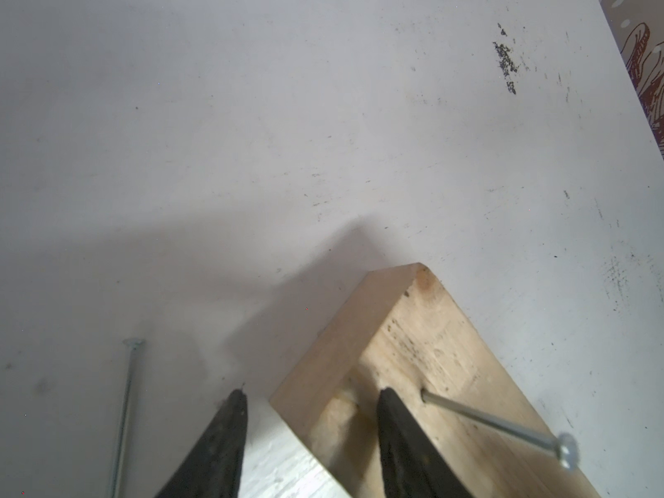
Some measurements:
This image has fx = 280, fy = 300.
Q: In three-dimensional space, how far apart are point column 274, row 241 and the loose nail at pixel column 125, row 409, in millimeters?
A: 83 millimeters
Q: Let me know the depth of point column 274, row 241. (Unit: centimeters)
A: 13.3 centimeters
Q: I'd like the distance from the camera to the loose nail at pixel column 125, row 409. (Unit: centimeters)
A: 9.6 centimeters
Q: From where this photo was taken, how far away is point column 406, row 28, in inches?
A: 8.2 inches
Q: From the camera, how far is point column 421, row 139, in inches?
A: 7.6 inches
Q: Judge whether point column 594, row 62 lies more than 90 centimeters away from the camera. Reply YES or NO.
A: NO
